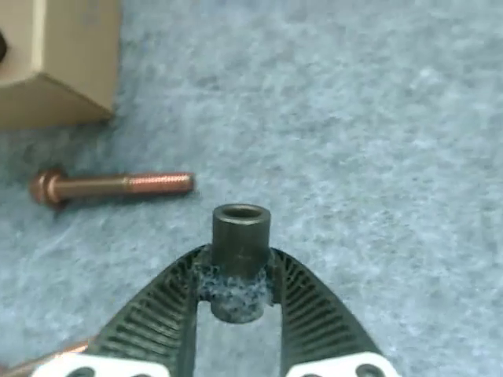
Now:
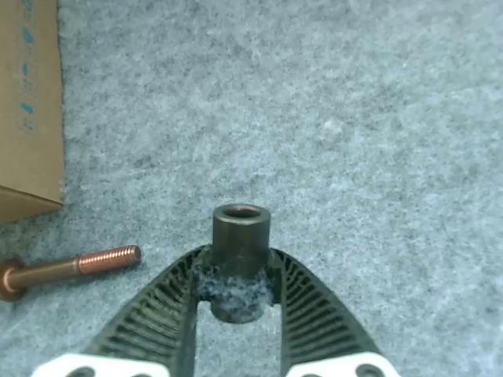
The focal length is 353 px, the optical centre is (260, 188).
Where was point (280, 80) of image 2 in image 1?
[375, 12]
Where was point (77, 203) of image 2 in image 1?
[130, 116]
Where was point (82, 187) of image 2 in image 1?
[136, 100]
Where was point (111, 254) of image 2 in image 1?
[164, 179]
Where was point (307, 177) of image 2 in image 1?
[387, 129]
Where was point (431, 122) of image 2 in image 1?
out of view
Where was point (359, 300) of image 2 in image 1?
[418, 264]
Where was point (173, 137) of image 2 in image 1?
[244, 60]
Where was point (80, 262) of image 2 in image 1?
[130, 182]
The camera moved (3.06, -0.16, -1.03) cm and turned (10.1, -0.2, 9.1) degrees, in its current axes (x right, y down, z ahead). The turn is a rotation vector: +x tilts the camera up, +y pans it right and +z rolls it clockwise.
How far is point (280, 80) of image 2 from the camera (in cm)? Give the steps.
Match in image 1: (375, 12)
Lens distortion: small
Without the rotation = (375, 12) rotated by (-10.1, 0.2, -9.1) degrees = (346, 69)
Parallax in x = 346 - 280 = 66 px
Pixels from centre = 346 - 260 = 86 px
Depth = (focal length · move right - pixels from centre · move ahead) / parallax = (353 · 3.06 - 86 · (-1.03)) / 66 = (1080.18 - (-88.58)) / 66 = 1168.76 / 66 = 17.7 cm
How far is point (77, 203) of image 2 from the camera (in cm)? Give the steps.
Match in image 1: (130, 116)
Lens distortion: small
Without the rotation = (130, 116) rotated by (-10.1, 0.2, -9.1) degrees = (129, 200)
Parallax in x = 129 - 77 = 52 px
Pixels from centre = 129 - 260 = -131 px
Depth = (focal length · move right - pixels from centre · move ahead) / parallax = (353 · 3.06 - (-131) · (-1.03)) / 52 = (1080.18 - 134.93) / 52 = 945.25 / 52 = 18.2 cm
